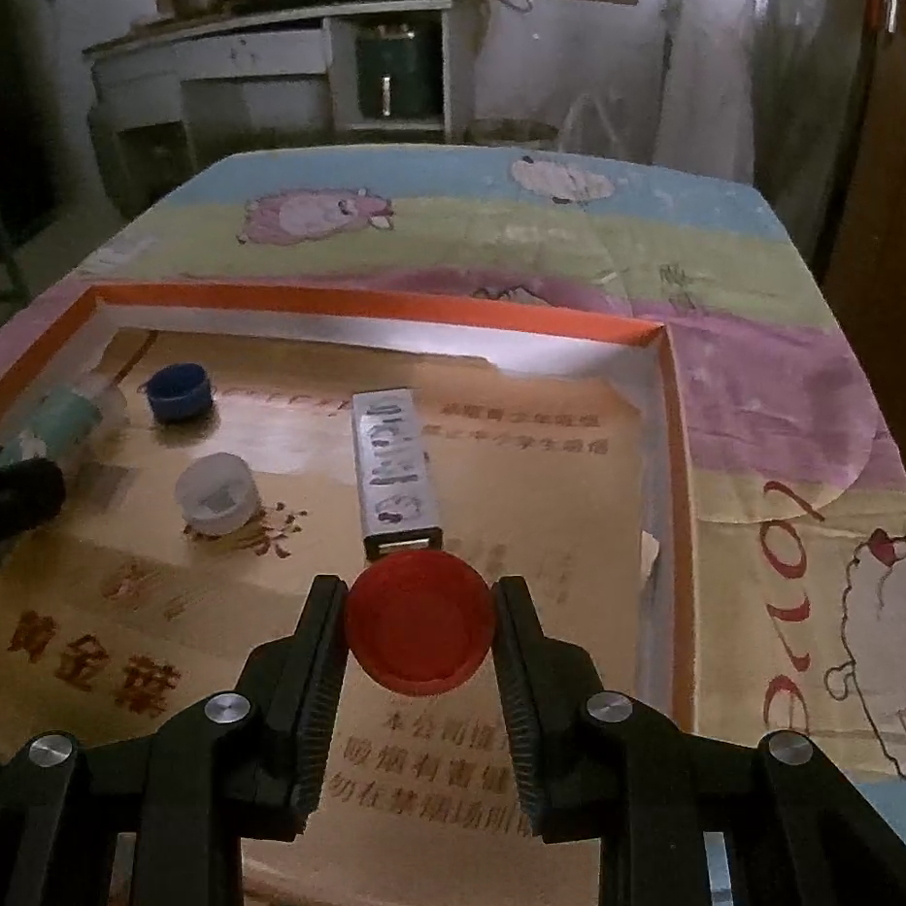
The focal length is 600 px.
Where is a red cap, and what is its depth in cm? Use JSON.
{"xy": [421, 612], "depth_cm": 11.4}
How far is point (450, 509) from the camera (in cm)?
20.9
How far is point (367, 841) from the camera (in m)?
0.13
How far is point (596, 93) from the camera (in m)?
1.12
